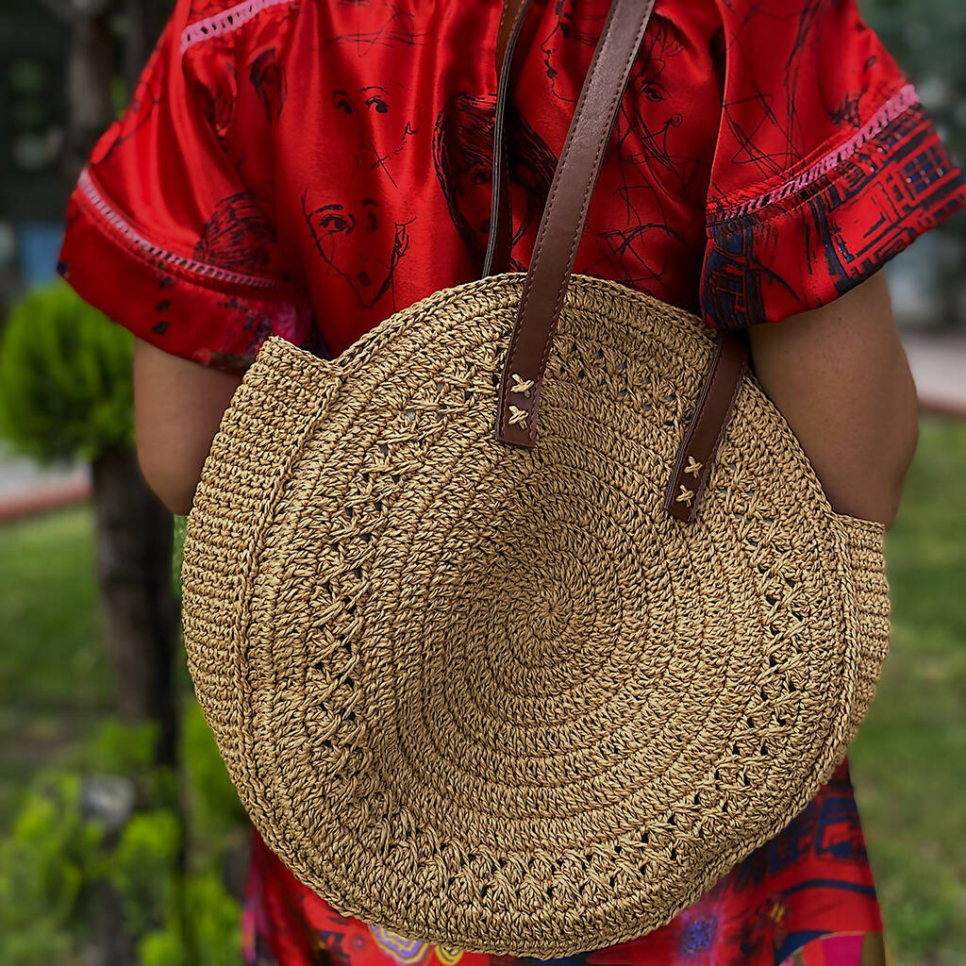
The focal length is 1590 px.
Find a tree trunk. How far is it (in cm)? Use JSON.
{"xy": [138, 592], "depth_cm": 200.8}
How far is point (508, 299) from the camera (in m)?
1.04
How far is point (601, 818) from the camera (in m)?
1.12
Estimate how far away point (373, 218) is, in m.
1.12
